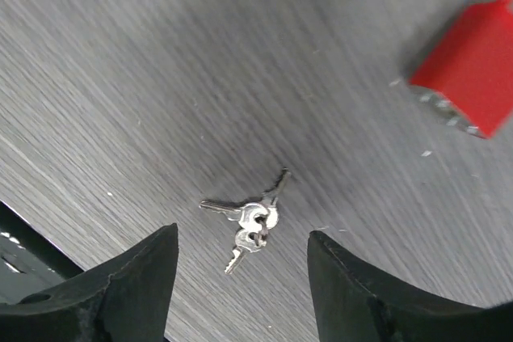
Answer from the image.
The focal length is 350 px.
Question: If the camera image is displayed rotated a half-turn, which side, left or right, would the red padlock at pixel <487, 64> be on relative to the small key at pixel <245, 238>?
Answer: left

Question: When a scanner sweeps this picture from top to bottom, does it reach the red padlock at pixel <487, 64> later than the small key at pixel <245, 238>?
Answer: no

Question: To stack the small key at pixel <245, 238> on top of the red padlock at pixel <487, 64>, which way across the picture must the small key at pixel <245, 238> be moved, right or left?
Answer: right

